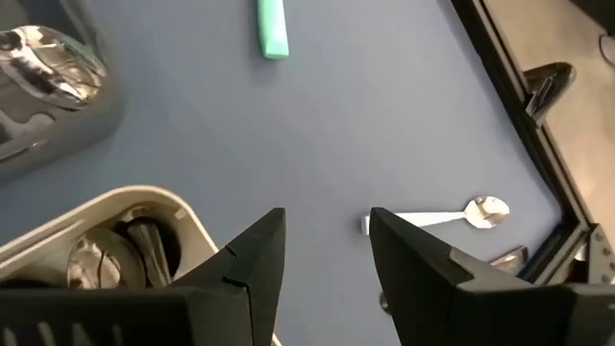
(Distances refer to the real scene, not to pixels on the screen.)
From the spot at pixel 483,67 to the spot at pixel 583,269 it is 9 inches.
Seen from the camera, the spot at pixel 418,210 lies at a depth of 11 inches.
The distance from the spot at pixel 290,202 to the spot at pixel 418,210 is 5 inches.
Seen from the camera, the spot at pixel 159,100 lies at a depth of 8 inches.
